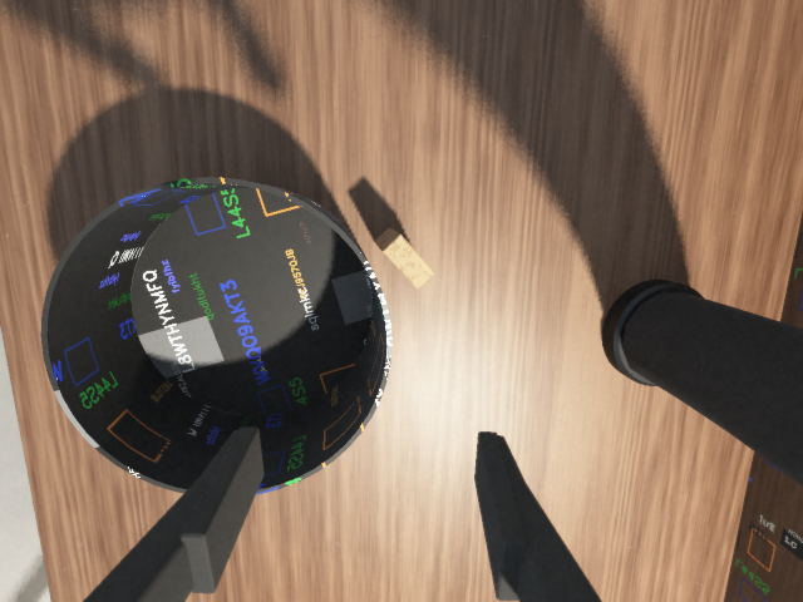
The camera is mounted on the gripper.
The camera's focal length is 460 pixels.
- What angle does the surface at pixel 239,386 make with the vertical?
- about 90 degrees
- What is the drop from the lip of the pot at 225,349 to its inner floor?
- about 98 mm
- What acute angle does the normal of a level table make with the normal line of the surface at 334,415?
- about 90 degrees
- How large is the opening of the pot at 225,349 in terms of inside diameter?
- about 177 mm
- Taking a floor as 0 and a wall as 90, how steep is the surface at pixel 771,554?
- about 90 degrees
